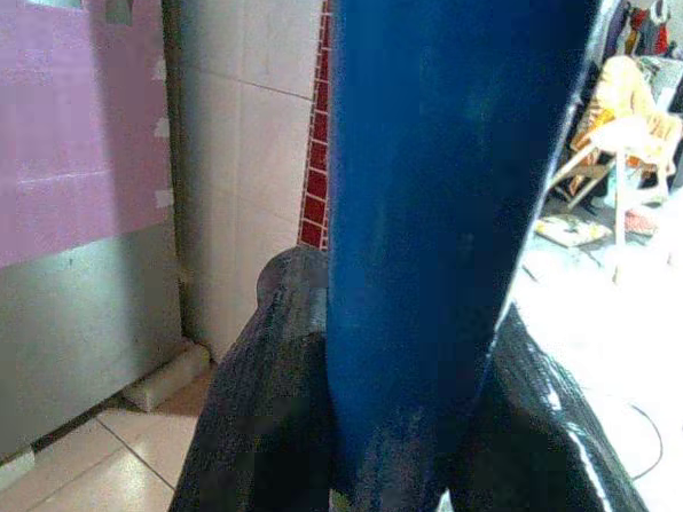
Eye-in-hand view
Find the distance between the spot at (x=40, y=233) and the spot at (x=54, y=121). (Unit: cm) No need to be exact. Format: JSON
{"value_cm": 18}

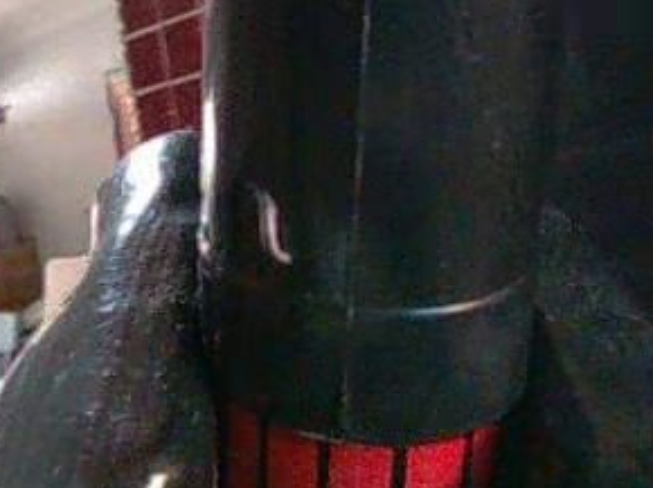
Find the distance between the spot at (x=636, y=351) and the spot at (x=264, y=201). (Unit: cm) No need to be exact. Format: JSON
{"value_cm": 3}

